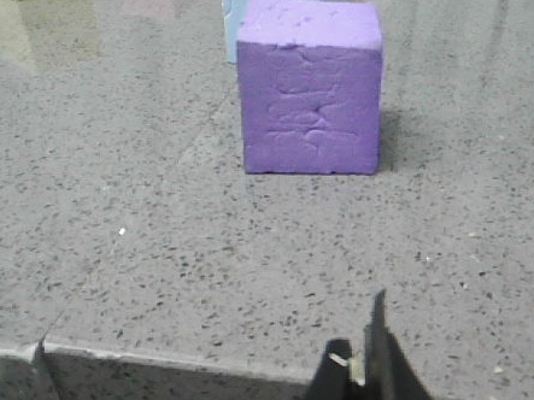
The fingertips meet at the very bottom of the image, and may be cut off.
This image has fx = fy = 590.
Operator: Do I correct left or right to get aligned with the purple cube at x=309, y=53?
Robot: Left
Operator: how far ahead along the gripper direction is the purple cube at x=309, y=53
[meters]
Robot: 0.14 m
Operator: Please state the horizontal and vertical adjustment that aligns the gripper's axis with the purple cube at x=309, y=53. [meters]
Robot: Left: 0.02 m and up: 0.05 m
